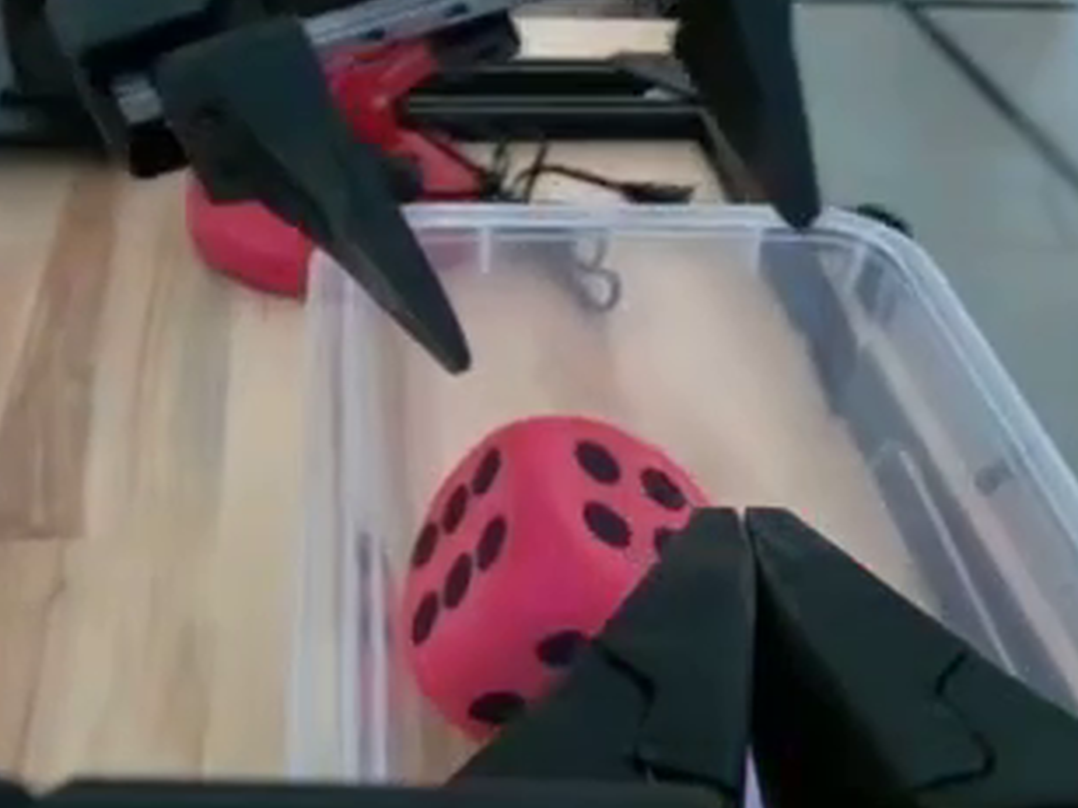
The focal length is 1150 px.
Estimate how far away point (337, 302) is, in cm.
31.1
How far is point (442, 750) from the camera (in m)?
0.370
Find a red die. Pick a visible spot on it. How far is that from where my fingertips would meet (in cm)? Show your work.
Where the fingertips would meet: pixel (747, 551), depth ≈ 10.9 cm
Red die: pixel (530, 564), depth ≈ 31.7 cm
Ahead = object depth − fingertip depth = 31.7 − 10.9 = 20.8 cm
Right of the fingertips ≈ -4.0 cm
Down from the fingertips ≈ 3.9 cm
Straight-line distance = √(ahead² + right² + down²) = √(20.8² + (-4.0)² + 3.9²) = 21.5 cm
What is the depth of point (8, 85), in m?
0.616
